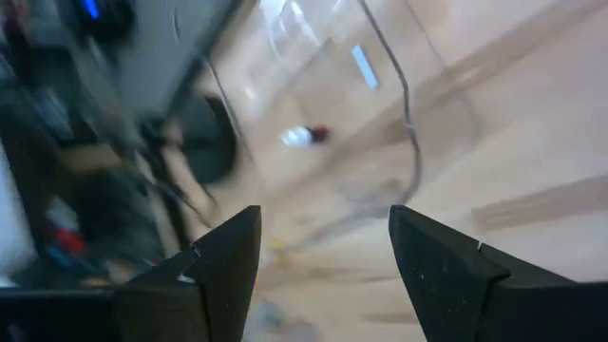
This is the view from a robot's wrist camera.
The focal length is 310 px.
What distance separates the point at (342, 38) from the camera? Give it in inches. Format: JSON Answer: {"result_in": 11.3}
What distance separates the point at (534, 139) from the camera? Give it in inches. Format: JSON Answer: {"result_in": 7.7}
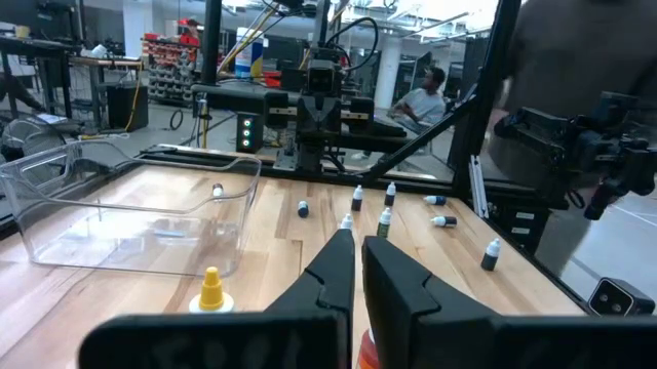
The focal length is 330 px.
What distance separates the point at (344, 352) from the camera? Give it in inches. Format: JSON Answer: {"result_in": 1.5}
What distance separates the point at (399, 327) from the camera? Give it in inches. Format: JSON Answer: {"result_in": 2.6}
